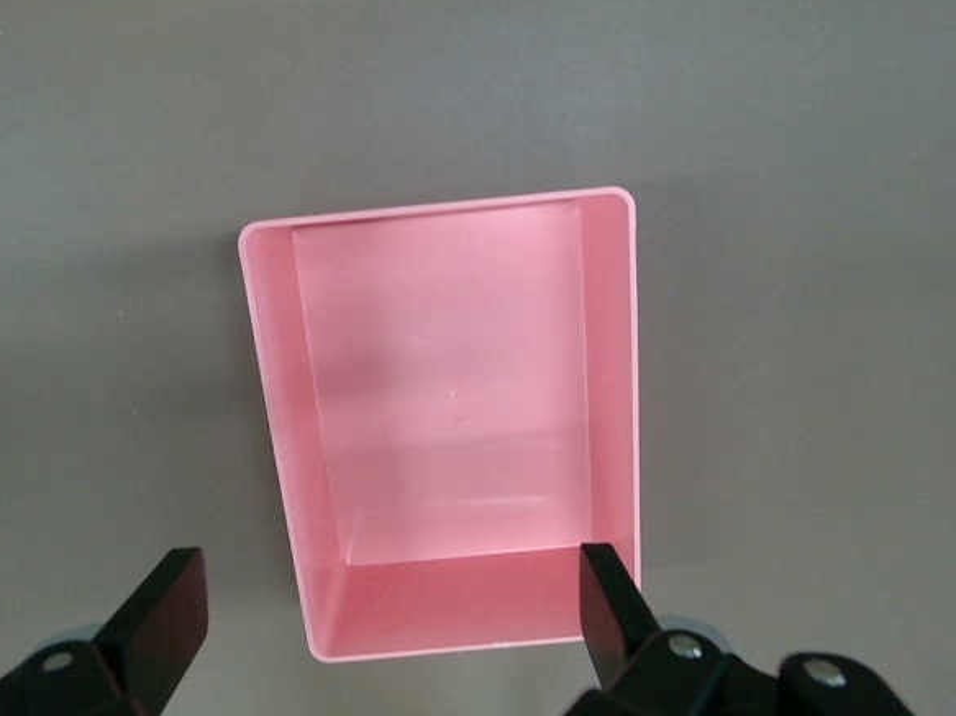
Give the sideways, vertical and forward/back distances from the fingertips to the pink bin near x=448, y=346. (Unit: inches) Answer: 1.0 to the right, 0.1 up and 13.5 forward
